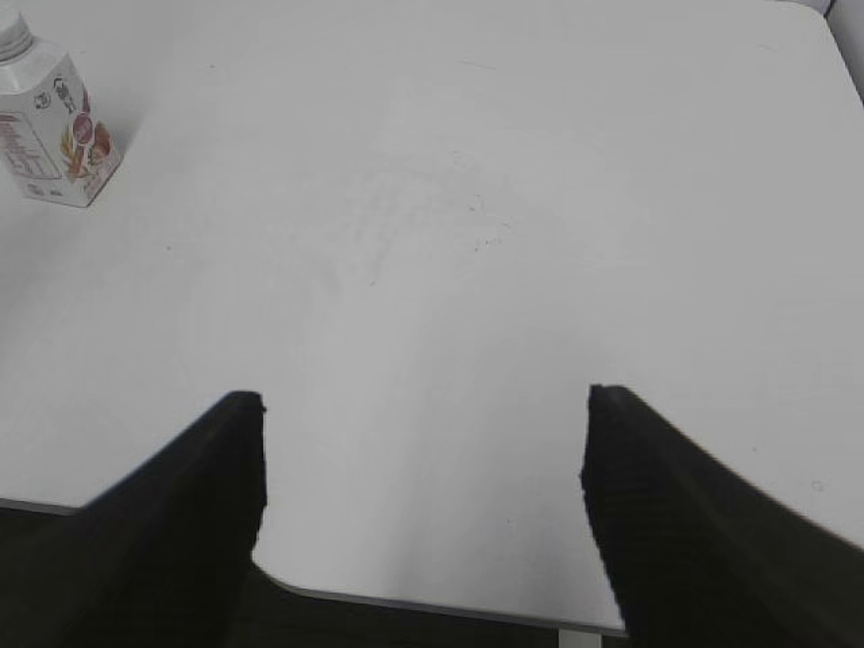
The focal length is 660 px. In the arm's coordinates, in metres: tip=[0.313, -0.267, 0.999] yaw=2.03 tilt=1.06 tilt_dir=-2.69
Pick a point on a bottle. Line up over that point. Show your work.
Bottle: at (53, 132)
Spot straight below the gripper: (410, 645)
Gap right in the image ≈ -0.219 m
Gap up in the image ≈ 0.272 m
Image right, in the arm's axes = (cos(yaw), sin(yaw)) = (cos(2.03), sin(2.03)) = (-0.443, 0.896)
Image up, in the arm's axes = (-sin(yaw), cos(yaw)) = (-0.896, -0.443)
Move = gap right · image right + gap up · image up = -0.219 · (-0.443, 0.896) + 0.272 · (-0.896, -0.443) = (-0.147, -0.317) m
Goal = tip + move = (0.313, -0.267) + (-0.147, -0.317) = (0.166, -0.584) m
Distance to move = √((-0.147)² + (-0.317)²) = 0.349 m
Lined up to begin with (within 0.02 m)? 0.349 ≥ 0.02, so no
